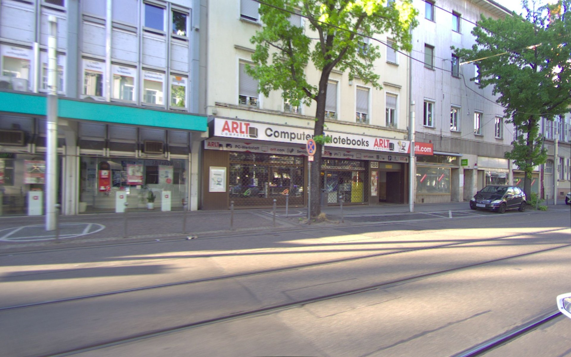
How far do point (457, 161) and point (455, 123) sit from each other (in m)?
3.02

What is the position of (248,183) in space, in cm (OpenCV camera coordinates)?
(-203, 15, 1506)

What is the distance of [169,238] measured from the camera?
8.55 m

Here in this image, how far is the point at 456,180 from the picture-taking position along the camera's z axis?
23787 millimetres

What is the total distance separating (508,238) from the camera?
8511 mm

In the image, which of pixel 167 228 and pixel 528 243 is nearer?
pixel 528 243

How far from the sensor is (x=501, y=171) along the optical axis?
27.3 meters

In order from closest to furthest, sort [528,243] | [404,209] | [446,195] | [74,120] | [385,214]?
[528,243] → [74,120] → [385,214] → [404,209] → [446,195]

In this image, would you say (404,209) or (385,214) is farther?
(404,209)

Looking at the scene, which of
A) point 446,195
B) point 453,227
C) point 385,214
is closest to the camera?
point 453,227

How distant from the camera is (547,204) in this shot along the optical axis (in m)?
22.6

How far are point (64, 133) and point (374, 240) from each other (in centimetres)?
1107

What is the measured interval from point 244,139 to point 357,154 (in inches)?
327

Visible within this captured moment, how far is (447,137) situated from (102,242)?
23.7 m

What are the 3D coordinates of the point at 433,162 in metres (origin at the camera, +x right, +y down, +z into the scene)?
(11.02, -1.28, 22.13)

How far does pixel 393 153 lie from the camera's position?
1919 centimetres

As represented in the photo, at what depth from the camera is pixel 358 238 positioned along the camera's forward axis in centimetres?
838

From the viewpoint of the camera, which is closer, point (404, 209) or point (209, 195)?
point (209, 195)

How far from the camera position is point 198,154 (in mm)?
14289

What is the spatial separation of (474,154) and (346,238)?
2198 cm

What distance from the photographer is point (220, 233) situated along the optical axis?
30.3 ft

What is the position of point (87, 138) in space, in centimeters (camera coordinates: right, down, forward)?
(-825, -169, 1210)

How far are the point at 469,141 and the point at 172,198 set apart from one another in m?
23.4
